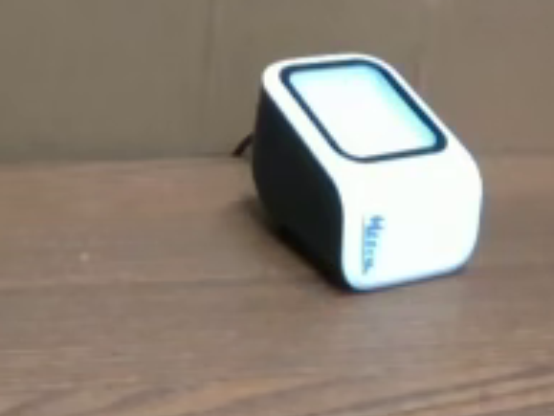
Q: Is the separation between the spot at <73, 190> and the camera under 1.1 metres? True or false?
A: true
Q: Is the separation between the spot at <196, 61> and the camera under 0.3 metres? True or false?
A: false
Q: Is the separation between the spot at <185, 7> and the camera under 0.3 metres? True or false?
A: false
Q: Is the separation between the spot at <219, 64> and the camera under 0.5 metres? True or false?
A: false
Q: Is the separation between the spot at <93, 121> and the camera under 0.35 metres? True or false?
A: false
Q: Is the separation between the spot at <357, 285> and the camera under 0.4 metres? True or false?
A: false
